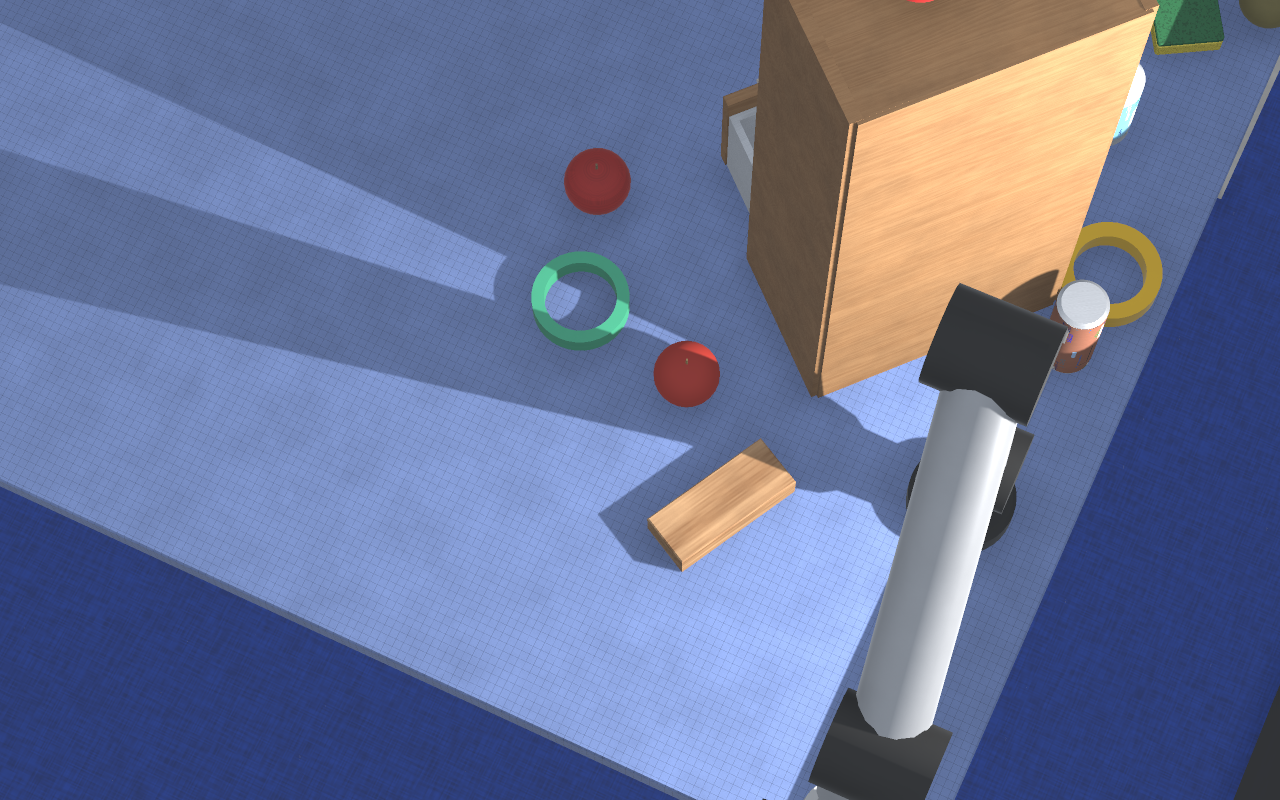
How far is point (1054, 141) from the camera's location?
2.507 m

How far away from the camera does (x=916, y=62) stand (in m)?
2.313

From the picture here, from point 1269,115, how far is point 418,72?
4.806 feet

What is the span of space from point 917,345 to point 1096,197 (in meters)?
0.273

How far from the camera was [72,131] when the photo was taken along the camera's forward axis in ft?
9.901

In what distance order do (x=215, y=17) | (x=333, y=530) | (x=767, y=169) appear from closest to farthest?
(x=767, y=169) < (x=333, y=530) < (x=215, y=17)

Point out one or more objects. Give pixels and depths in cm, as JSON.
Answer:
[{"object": "can", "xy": [1082, 322], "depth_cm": 278.9}]

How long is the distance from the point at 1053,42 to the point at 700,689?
2.651 ft

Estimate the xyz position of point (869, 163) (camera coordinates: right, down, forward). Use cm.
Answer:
(19.4, -20.0, 237.8)

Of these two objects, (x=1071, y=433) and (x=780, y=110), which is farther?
(x=1071, y=433)

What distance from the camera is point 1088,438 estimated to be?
2.889 meters

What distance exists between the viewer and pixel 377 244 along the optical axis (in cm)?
297.0

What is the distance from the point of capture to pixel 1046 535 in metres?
2.854

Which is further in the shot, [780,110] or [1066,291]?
[1066,291]

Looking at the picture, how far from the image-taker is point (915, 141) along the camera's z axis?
2.375 metres

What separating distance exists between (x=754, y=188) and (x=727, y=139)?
0.161m

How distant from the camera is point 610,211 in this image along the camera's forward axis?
9.687 feet

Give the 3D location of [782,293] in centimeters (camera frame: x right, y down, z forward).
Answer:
(14.4, -10.8, 284.3)
